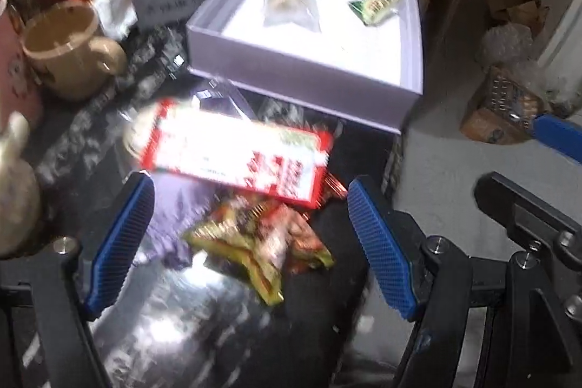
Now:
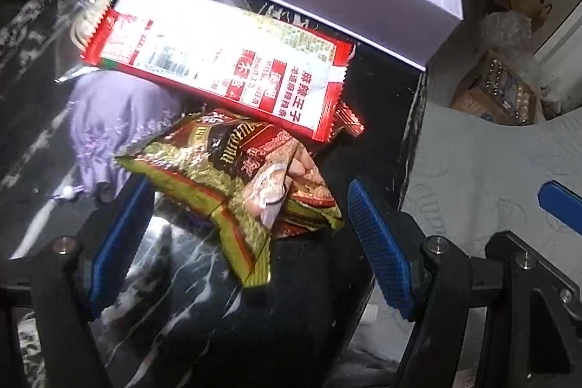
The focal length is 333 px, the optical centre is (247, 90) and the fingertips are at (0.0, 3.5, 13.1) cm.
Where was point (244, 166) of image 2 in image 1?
[260, 231]
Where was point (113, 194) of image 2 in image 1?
[177, 258]
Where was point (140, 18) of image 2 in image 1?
[177, 135]
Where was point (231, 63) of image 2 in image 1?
[245, 163]
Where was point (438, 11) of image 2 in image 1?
[401, 92]
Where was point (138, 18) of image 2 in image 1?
[176, 135]
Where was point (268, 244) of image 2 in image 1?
[279, 278]
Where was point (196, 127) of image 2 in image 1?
[227, 210]
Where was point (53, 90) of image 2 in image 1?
[117, 185]
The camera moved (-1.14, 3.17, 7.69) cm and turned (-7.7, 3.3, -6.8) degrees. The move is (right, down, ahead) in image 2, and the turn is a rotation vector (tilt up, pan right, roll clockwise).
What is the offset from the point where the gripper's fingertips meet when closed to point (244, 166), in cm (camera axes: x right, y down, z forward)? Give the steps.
Same point in image 1: (260, 231)
Lens distortion: small
Without the rotation = (260, 231) rotated by (7.7, -3.3, 6.8) degrees = (227, 180)
Parallax in x = 227 - 244 = -17 px
Pixels from centre = 227 - 247 = -20 px
Depth = (focal length * move right - pixels from centre * move ahead) / parallax = (333 * (-1.14) - (-20) * 7.69) / (-17) = (-379.62 - (-153.8)) / (-17) = -225.82 / (-17) = 13.3 cm
Right of the camera = (x - centre x) * depth / focal length = (244 - 247) * 13.3 / 333 = -0.1 cm
Down from the camera = (y - centre y) * depth / focal length = (166 - 90) * 13.3 / 333 = 3.0 cm
Offset = (right, down, depth) - fingertips = (-0.1, 3.0, 13.3) - (0.0, 3.5, 13.1) = (-0.1, -0.5, 0.2) cm
Would the fingertips close on that exact spot? yes
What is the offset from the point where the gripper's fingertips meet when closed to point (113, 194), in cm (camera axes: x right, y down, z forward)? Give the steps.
Same point in image 1: (177, 258)
Lens distortion: too large to triangulate
Depth: about 13.8 cm
Right of the camera: about -6.1 cm
Down from the camera: about 4.8 cm
Offset = (right, down, depth) - fingertips = (-6.1, 4.8, 13.8) - (0.0, 3.5, 13.1) = (-6.1, 1.3, 0.7) cm
Would the fingertips close on that exact spot? no
